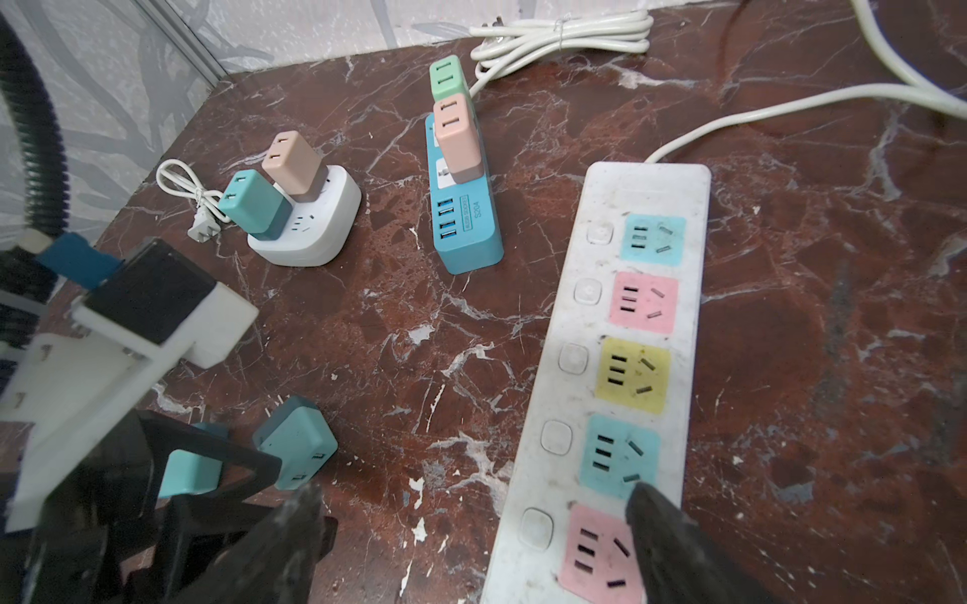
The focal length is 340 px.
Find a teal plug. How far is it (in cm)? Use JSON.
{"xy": [253, 204], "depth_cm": 29.6}
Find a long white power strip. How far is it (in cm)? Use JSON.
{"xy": [606, 424], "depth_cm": 18.0}
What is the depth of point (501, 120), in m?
0.349
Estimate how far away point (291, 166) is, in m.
0.300
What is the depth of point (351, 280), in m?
0.315
